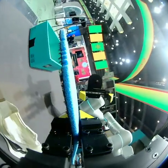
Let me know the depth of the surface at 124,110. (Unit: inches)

Approximately 214.7 in.

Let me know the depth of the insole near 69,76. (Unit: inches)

Approximately 2.5 in.

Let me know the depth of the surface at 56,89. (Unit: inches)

Approximately 29.4 in.

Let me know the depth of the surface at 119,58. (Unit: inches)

Approximately 209.4 in.

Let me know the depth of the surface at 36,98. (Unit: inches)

Approximately 14.0 in.

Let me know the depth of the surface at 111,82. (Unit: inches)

Approximately 96.9 in.

